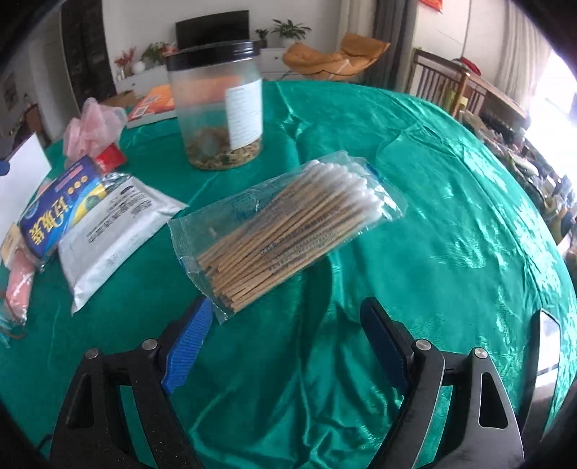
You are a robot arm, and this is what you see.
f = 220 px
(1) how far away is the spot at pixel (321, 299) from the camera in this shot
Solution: I'd say 119 millimeters.
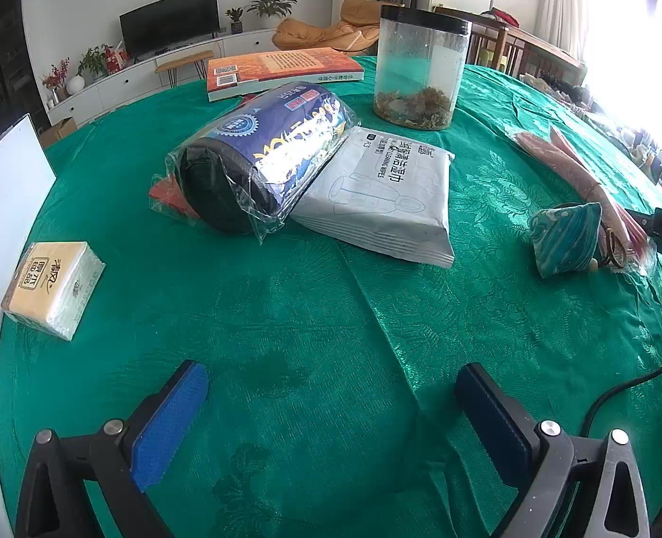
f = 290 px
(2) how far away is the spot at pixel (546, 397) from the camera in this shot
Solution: I'd say 96 millimeters.
